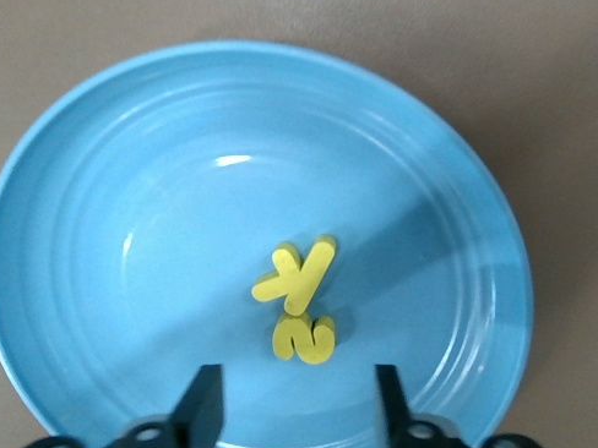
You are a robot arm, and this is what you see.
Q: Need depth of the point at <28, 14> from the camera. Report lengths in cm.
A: Its depth is about 16.9 cm.
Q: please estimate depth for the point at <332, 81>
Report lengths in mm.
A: I'd say 143 mm.
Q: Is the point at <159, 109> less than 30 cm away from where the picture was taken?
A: yep
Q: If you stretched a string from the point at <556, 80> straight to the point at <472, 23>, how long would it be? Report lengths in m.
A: The distance is about 0.035 m.
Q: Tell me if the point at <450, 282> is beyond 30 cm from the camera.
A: nope
